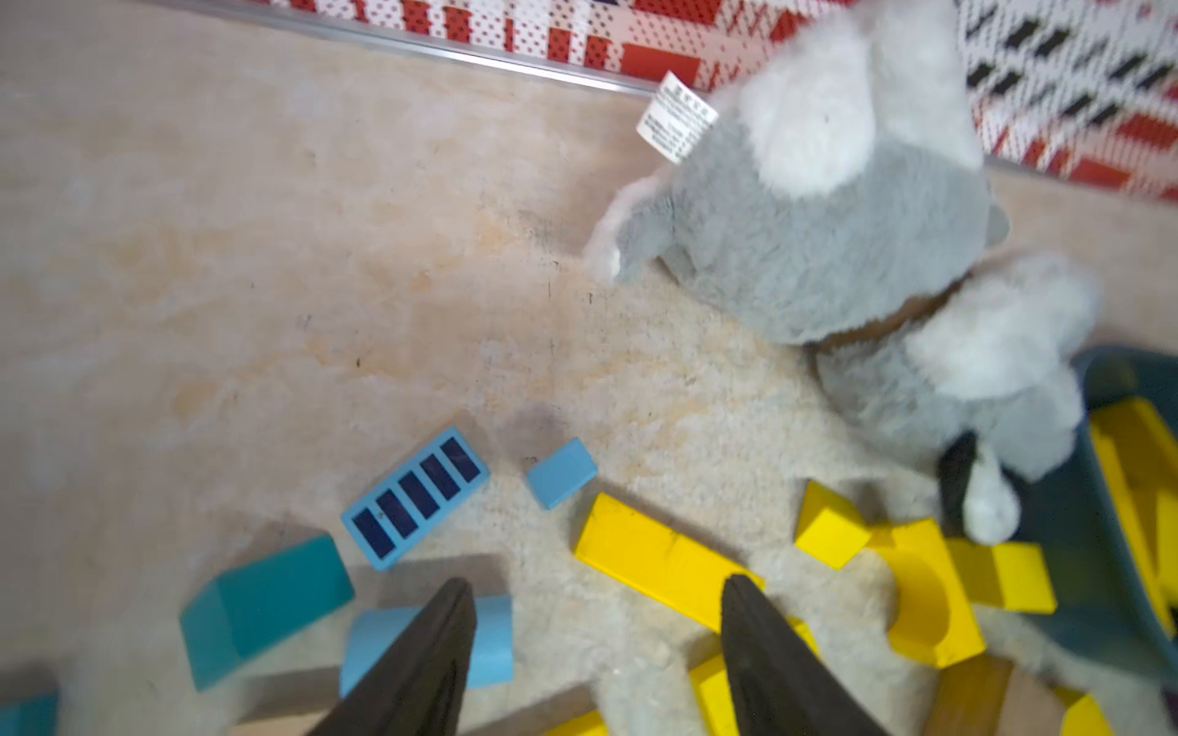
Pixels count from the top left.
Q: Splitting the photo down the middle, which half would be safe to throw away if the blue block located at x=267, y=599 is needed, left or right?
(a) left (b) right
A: b
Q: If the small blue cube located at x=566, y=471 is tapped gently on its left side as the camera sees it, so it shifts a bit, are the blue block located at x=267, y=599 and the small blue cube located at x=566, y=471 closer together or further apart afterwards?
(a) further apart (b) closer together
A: a
